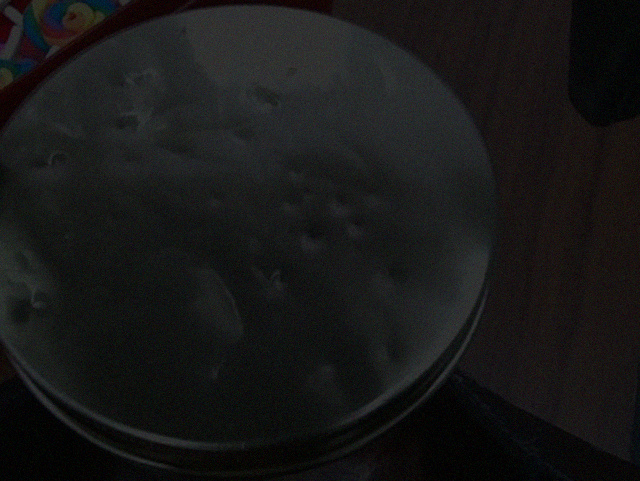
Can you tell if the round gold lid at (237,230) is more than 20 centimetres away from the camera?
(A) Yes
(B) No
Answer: (B)
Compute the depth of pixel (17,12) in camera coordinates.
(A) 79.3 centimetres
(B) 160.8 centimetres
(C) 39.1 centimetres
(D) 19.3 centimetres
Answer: (D)
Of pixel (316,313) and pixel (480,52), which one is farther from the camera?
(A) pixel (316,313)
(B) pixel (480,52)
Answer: (B)
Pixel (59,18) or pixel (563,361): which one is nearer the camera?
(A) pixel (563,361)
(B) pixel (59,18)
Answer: (A)
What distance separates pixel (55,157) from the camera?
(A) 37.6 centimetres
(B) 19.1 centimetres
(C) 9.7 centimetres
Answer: (C)
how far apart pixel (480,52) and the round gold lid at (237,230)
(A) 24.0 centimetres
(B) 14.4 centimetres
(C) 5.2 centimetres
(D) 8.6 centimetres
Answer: (B)
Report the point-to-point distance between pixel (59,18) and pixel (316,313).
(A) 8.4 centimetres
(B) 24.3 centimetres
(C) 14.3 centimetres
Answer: (C)
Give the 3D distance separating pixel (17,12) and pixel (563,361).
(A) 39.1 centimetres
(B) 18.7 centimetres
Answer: (B)
